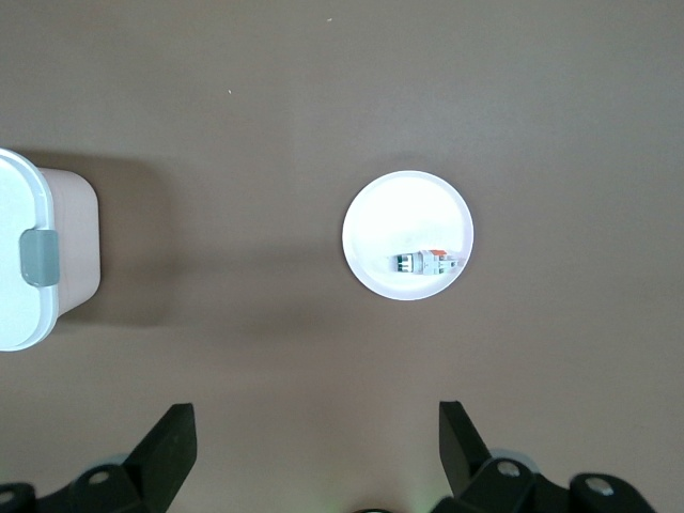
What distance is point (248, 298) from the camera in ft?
2.051

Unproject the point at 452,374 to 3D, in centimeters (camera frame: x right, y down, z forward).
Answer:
(16.6, 17.9, 63.5)

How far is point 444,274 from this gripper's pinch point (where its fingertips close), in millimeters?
453

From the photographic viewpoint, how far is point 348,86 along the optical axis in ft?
1.867

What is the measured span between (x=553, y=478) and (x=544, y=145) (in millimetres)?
522

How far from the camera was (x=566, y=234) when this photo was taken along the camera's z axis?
1.947 ft

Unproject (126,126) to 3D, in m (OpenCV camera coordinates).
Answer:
(-0.312, -0.188, 0.587)

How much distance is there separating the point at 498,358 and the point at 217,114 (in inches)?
21.57

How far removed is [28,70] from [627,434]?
1044 mm

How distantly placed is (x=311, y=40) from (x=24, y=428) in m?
0.762

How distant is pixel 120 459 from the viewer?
67.9cm

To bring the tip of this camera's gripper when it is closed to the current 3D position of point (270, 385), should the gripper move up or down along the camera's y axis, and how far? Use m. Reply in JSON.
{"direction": "down", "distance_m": 0.140}

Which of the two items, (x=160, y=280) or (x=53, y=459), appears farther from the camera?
(x=53, y=459)

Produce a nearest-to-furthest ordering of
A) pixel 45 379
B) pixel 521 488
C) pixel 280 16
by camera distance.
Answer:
pixel 521 488 → pixel 280 16 → pixel 45 379

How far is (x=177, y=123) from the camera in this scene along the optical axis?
585mm

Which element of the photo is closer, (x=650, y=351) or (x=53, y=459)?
(x=650, y=351)

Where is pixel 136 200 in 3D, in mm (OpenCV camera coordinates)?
(-306, -85, 605)

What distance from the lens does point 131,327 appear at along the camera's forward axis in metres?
0.639

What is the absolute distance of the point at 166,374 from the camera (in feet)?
2.136

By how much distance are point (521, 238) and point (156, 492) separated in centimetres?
57.8

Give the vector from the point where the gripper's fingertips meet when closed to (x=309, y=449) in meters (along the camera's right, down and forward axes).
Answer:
(-0.046, 0.249, 0.502)

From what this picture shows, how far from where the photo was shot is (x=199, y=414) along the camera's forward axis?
661 mm

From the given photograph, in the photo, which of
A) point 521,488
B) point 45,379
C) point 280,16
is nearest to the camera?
point 521,488

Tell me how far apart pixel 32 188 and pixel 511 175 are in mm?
596

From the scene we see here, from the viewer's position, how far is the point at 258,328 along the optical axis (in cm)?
63.3

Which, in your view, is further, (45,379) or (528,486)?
(45,379)

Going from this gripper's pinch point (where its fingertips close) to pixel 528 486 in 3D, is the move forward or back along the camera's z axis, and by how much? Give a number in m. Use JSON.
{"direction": "back", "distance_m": 0.066}
